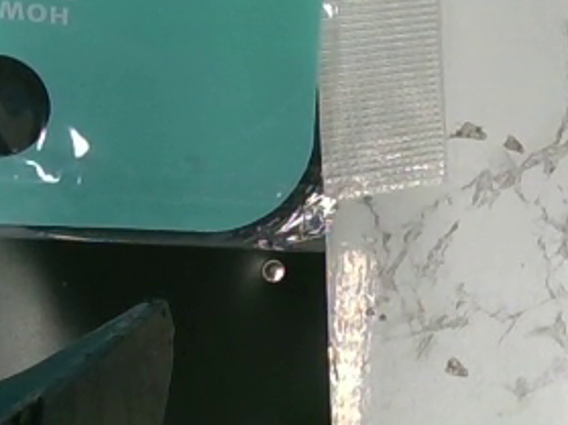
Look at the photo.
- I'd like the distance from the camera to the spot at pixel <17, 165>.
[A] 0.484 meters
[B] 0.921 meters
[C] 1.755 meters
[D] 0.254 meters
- [D] 0.254 meters
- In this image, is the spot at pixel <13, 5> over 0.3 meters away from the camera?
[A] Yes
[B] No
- [B] No
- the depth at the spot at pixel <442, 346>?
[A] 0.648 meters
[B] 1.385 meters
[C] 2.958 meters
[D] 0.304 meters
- [D] 0.304 meters
